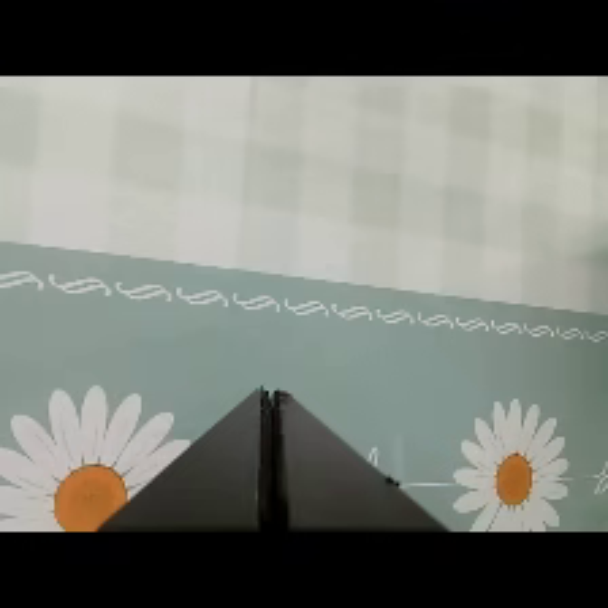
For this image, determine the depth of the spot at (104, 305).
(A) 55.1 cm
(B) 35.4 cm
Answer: (B) 35.4 cm
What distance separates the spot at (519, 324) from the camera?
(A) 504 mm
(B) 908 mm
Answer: (A) 504 mm
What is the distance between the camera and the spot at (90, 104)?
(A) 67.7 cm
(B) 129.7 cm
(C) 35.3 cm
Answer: (C) 35.3 cm
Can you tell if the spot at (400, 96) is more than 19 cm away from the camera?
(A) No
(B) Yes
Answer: (B) Yes
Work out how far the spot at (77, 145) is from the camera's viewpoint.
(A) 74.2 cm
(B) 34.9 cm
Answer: (B) 34.9 cm
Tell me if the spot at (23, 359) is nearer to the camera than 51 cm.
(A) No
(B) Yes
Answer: (B) Yes
